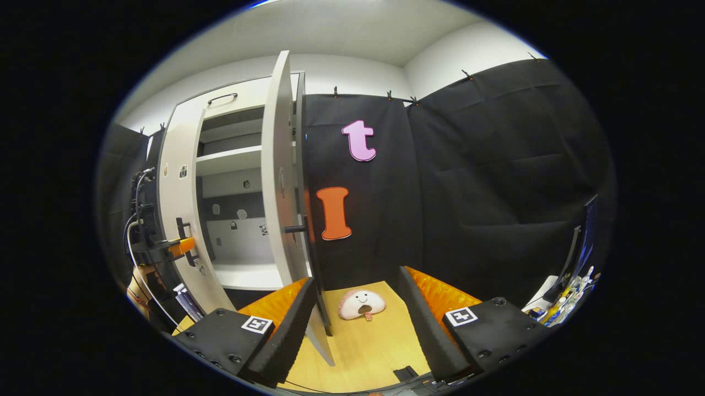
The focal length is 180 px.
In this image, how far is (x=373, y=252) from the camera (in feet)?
3.445

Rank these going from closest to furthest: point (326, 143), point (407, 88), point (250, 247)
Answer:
point (250, 247) → point (326, 143) → point (407, 88)

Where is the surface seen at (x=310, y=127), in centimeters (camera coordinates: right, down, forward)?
(-25.0, -48.8, 91.4)

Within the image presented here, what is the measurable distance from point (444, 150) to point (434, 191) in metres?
0.317

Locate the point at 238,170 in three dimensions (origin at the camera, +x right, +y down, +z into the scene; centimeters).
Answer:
(-55.9, -17.4, 71.0)

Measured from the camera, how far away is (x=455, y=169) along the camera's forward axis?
3.075 ft

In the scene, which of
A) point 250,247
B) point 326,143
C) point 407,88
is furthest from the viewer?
point 407,88

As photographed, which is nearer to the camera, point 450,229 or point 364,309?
point 364,309

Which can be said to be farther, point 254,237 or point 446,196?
point 446,196

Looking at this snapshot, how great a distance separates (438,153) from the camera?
3.417 feet

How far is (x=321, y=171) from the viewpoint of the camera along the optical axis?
0.940 metres

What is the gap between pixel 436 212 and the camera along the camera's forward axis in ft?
3.574

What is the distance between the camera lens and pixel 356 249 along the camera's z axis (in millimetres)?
1010

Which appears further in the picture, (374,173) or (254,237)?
(374,173)

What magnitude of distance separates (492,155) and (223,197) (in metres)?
1.399

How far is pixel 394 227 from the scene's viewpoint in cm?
110.3

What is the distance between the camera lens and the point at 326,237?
3.058 ft

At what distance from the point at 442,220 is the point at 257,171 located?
3.692 ft

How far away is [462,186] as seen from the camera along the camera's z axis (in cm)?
90.6

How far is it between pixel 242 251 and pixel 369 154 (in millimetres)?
960

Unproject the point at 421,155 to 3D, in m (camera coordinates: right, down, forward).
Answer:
(0.489, -0.379, 1.162)

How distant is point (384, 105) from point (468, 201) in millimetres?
958

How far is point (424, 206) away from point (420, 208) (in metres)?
0.040
